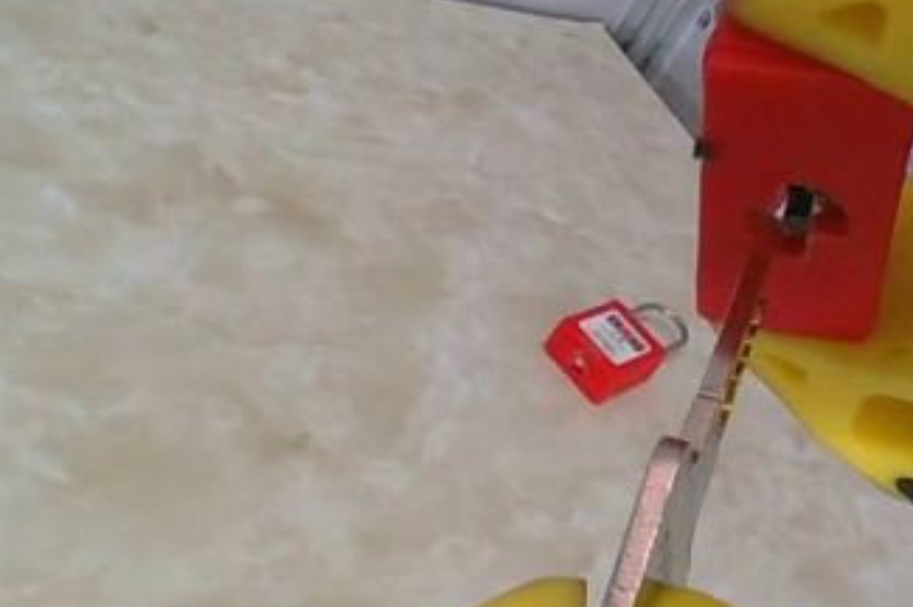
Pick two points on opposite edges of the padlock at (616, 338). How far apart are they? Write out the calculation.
Physical size ≈ 4.2 cm
Edges: (589, 309), (650, 375)
Size in pixels = √((650 − 589)² + (375 − 309)²) = 90 px
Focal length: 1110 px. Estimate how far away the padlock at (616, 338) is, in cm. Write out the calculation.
Depth = focal length × physical size / size in pixels = 1110 × 4.2 / 90 = 51.8 cm
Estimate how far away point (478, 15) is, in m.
0.752
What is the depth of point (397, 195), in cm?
54.7
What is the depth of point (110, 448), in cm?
36.2
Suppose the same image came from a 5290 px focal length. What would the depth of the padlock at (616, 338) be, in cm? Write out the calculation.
Depth = focal length × physical size / size in pixels = 5290 × 4.2 / 90 = 246.9 cm
